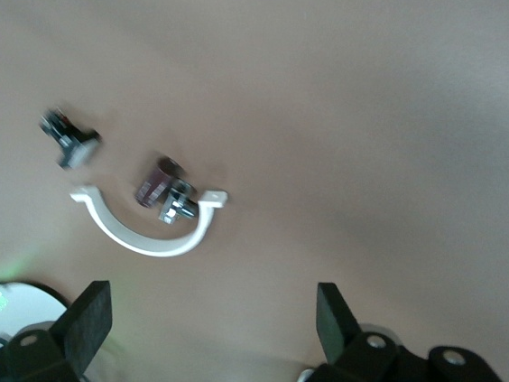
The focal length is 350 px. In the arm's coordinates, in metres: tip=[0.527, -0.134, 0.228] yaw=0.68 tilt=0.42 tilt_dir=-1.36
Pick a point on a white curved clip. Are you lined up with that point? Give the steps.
White curved clip: at (213, 200)
Where the gripper would land: (268, 130)
Error right in the image ~ -0.059 m
Error up in the image ~ -0.083 m
Image right, in the arm's axes = (cos(yaw), sin(yaw)) = (cos(0.68), sin(0.68)) = (0.778, 0.629)
Image up, in the arm's axes = (-sin(yaw), cos(yaw)) = (-0.629, 0.778)
Move = error right * image right + error up * image up = -0.059 * (0.778, 0.629) + (-0.083) * (-0.629, 0.778) = (0.006, -0.102) m
Goal = tip + move = (0.527, -0.134) + (0.006, -0.102) = (0.533, -0.236) m
Distance to move = sqrt(0.006**2 + (-0.102)**2) = 0.102 m
Lined up (within 0.02 m)? 0.102 >= 0.02, so no
